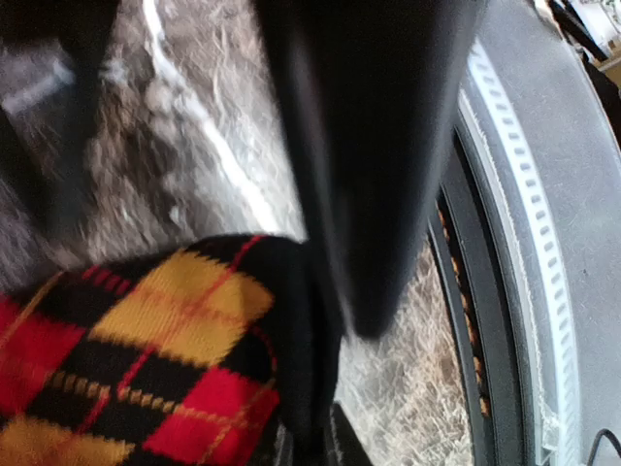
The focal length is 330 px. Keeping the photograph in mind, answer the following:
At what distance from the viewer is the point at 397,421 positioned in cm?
11.5

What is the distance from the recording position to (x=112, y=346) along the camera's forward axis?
80 millimetres

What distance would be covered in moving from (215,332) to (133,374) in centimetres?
2.8

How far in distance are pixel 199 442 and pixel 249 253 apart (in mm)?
59

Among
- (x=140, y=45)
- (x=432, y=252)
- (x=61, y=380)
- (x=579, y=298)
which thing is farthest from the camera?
(x=579, y=298)

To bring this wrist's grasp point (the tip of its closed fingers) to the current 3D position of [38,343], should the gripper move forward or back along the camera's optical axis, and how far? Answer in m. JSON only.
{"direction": "back", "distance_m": 0.021}

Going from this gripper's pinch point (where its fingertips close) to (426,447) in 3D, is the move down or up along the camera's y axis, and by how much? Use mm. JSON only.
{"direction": "down", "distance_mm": 38}

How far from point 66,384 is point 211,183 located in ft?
0.259

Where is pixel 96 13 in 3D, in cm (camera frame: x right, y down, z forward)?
(-7.3, -7.8, 8.4)

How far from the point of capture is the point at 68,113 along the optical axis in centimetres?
9.0

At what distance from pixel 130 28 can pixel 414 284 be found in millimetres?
156

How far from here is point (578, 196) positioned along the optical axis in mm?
210

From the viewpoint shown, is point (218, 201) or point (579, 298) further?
point (579, 298)

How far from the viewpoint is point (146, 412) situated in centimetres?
8.0

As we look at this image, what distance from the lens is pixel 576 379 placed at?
0.558 ft

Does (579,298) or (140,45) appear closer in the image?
(140,45)

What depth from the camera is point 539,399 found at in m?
0.148

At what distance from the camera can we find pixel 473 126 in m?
0.163

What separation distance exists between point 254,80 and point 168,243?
0.231 feet

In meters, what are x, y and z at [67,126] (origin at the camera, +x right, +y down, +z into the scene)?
(-0.080, -0.037, 0.090)

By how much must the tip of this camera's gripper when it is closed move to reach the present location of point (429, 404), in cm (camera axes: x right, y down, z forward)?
(5.1, 1.8, 2.9)

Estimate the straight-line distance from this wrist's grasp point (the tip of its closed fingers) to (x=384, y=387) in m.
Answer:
0.037

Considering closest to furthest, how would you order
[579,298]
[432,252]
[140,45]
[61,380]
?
[61,380]
[140,45]
[432,252]
[579,298]

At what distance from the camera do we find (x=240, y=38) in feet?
0.397

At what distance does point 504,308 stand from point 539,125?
0.152m

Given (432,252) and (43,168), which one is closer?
(43,168)

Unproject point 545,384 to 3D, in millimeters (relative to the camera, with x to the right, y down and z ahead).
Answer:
(150, 92, 152)
